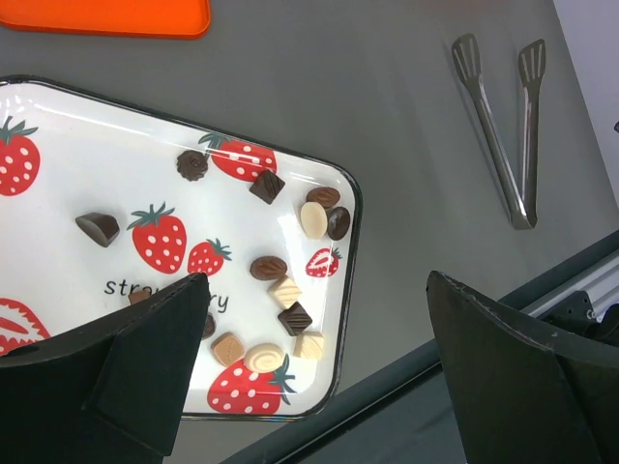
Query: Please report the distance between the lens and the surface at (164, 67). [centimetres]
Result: 36.2 cm
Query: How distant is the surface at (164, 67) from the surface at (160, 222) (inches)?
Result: 6.0 in
